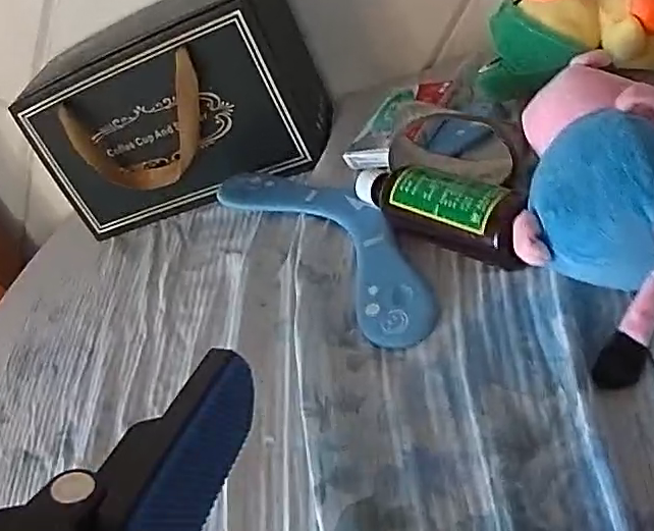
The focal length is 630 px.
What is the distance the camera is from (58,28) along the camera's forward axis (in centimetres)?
61.1

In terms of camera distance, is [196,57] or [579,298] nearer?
[579,298]

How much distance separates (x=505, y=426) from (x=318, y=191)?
0.900 ft

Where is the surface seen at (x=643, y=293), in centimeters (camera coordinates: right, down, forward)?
(17.0, 1.8, 30.9)

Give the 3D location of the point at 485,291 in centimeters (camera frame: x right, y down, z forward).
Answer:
(10.1, 1.8, 39.4)

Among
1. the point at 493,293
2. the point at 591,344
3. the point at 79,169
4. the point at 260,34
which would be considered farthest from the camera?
the point at 79,169

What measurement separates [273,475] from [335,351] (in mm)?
94

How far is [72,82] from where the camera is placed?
1.732 feet

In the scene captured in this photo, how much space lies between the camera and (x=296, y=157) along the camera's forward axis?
22.55 inches

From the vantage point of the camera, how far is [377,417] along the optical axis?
14.32 inches

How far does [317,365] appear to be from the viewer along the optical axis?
0.41 meters

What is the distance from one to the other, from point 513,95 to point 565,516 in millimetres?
353

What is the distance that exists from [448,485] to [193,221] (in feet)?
1.25

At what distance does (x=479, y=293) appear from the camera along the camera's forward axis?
0.40 meters

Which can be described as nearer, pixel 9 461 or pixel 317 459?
pixel 317 459

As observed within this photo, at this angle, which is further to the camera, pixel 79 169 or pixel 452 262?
pixel 79 169

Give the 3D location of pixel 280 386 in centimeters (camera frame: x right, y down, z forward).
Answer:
(-3.2, 8.0, 41.1)

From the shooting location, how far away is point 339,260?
1.544 ft

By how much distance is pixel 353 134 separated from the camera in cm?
59.0

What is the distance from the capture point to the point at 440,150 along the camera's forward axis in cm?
50.8

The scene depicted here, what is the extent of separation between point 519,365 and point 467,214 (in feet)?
0.34

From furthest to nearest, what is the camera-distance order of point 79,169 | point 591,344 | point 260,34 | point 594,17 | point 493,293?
point 79,169 → point 260,34 → point 594,17 → point 493,293 → point 591,344

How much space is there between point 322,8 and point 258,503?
46.8 centimetres
